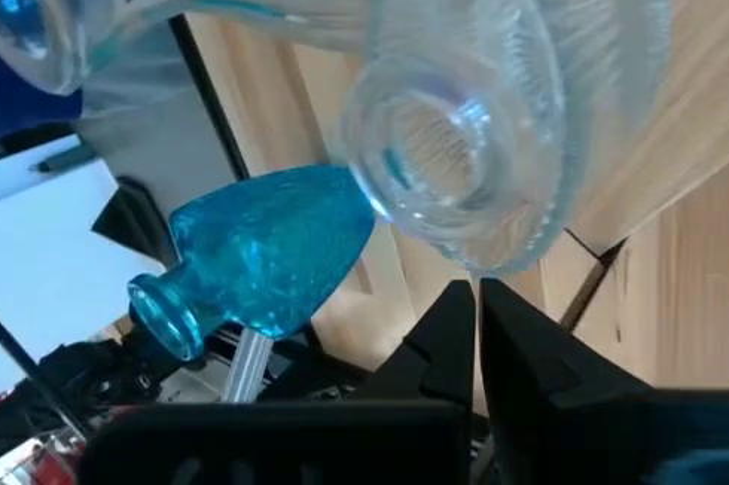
> In this image, is the small blue vase at pixel (271,234) narrower than 0.06 meters?
No
> So how long's the small blue vase at pixel (271,234)?
0.130 meters
